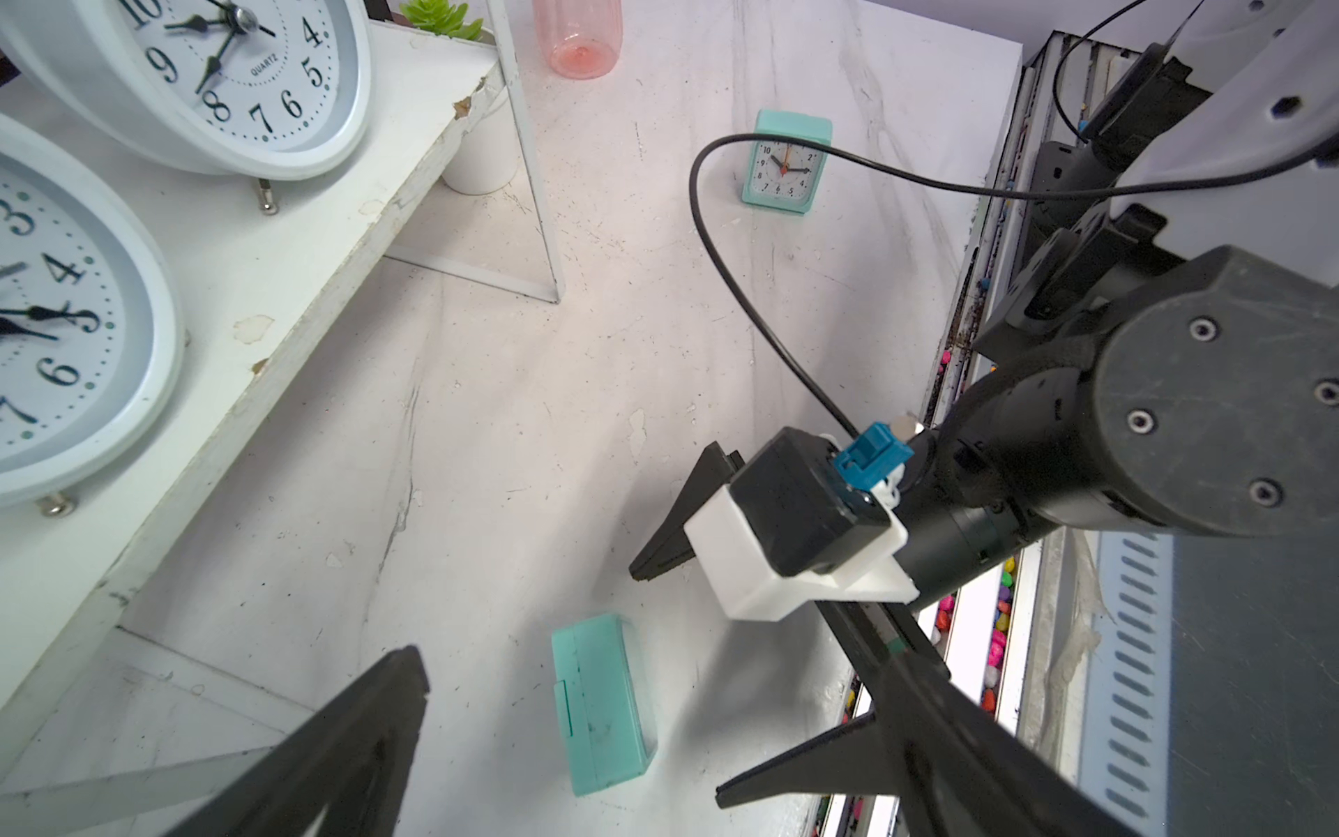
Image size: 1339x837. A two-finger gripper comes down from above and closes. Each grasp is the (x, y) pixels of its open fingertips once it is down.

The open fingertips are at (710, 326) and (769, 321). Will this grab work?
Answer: Yes

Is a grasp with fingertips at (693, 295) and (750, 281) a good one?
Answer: Yes

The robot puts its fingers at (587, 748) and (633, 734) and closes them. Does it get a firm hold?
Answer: No

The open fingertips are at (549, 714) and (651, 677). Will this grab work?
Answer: Yes

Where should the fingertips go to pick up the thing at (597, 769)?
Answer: [[543, 714], [657, 678]]

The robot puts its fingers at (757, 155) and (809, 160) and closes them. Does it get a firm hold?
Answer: No

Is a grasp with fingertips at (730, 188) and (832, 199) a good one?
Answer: No

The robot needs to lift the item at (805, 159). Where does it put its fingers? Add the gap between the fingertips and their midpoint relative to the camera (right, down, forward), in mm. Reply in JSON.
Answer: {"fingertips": [[736, 156], [833, 173]], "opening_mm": 82, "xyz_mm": [106, -195, 391]}

